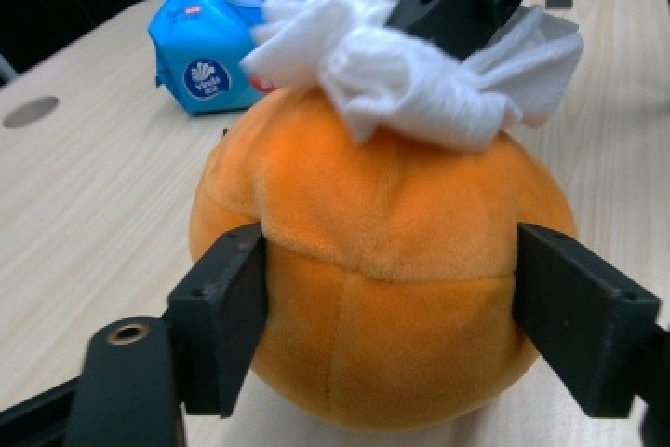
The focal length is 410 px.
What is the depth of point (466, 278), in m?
0.079
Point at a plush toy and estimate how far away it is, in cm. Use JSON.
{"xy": [389, 205], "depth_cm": 7.7}
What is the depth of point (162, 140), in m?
0.303
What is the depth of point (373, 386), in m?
0.083
